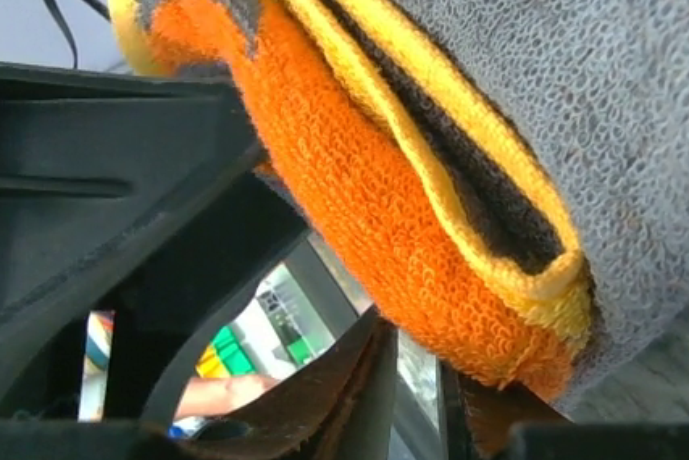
Please say if the grey-and-orange terry-cloth towel at (678,50) is on the left or right of the tool. Reply in plain English.
Right!
